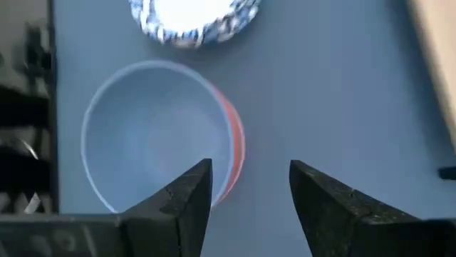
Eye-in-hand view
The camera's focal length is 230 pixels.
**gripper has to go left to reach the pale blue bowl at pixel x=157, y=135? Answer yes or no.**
yes

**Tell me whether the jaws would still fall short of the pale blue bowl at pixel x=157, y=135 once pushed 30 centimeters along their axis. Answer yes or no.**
no

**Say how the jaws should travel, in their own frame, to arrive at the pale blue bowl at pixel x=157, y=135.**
left by 10.1 centimeters, then down by 5.7 centimeters, then forward by 18.0 centimeters

